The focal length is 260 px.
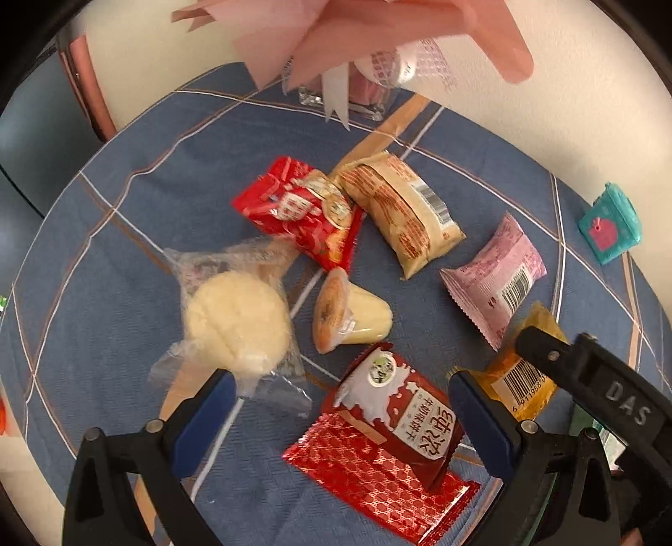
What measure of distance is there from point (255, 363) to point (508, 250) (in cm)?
17.7

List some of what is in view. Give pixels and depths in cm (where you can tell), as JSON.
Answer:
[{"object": "blue plaid tablecloth", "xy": [126, 210], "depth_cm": 18.2}, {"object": "jelly cup", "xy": [349, 315], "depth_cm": 12.1}, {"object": "clear-wrapped white bun", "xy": [237, 319]}, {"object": "red foil pack", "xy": [378, 492], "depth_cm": 11.7}, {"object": "dark red milk-print pack", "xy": [399, 416], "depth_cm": 11.5}]

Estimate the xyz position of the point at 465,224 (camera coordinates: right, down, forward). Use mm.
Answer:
(108, -60, 196)

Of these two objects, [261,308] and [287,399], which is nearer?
[261,308]

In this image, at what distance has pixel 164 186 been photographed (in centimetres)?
19.3

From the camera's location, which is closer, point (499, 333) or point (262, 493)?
point (262, 493)

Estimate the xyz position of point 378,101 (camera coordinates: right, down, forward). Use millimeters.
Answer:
(47, -234, 245)

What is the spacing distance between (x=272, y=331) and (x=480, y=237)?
0.594 feet

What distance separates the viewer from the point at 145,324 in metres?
0.147

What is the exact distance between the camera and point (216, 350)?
0.354ft

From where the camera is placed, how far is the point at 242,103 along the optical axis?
0.253 meters

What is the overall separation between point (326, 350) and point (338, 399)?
2.6 centimetres

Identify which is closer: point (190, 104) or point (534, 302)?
point (534, 302)

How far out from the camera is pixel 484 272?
0.148m

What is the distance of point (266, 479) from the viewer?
0.122 m

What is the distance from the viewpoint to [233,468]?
122mm

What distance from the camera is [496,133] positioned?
274 mm

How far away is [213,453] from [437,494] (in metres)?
0.141
